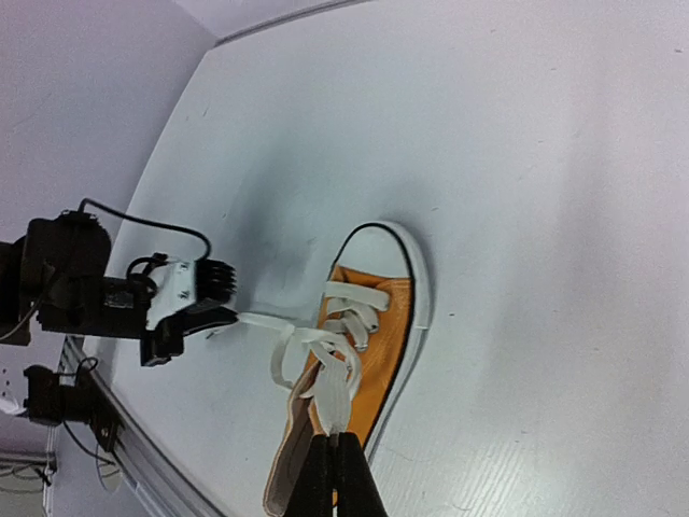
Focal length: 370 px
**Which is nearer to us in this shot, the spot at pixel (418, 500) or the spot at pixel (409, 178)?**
the spot at pixel (418, 500)

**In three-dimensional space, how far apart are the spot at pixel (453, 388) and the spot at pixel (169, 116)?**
around 77.9 centimetres

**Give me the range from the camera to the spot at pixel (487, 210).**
around 28.7 centimetres

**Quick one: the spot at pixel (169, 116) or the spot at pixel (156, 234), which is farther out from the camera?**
the spot at pixel (169, 116)

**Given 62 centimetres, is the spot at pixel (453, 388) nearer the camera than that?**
yes

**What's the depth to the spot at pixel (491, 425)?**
around 23.7 centimetres

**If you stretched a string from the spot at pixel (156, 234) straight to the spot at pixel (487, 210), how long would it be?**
around 50.2 centimetres

